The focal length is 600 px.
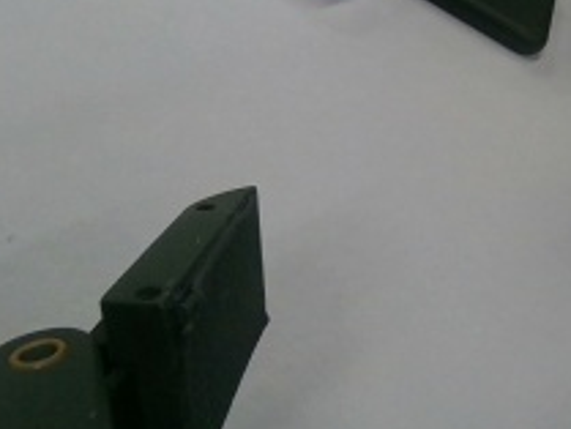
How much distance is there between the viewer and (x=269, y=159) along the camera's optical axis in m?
0.194

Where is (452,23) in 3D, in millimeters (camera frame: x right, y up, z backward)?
(76, 88, -263)

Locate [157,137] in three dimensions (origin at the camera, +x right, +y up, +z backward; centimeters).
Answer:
(-3.7, 2.3, -18.7)

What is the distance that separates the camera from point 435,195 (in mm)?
205

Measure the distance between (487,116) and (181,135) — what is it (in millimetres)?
124

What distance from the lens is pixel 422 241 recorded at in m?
0.193

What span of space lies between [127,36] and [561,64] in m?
0.197

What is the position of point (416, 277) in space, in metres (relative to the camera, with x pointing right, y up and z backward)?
(0.042, -0.020, -0.185)

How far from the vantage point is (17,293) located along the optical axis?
6.03 inches

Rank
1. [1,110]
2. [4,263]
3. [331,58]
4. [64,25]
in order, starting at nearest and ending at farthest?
1. [4,263]
2. [1,110]
3. [64,25]
4. [331,58]

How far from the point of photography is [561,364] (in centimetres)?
18.1

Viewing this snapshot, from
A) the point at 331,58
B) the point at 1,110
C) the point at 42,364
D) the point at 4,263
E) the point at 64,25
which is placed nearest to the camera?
the point at 42,364

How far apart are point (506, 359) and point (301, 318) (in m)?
0.067

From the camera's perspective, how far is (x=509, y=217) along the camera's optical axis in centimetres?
21.0

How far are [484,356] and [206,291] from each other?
12.7 centimetres

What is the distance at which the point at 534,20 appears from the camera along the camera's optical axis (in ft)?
0.885

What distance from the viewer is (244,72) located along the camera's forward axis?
0.211 m

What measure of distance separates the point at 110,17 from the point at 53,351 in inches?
6.27

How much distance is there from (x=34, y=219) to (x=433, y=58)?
16.4cm

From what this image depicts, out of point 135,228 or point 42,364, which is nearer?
point 42,364

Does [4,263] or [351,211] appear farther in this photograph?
[351,211]

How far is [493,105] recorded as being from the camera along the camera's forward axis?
0.241 meters
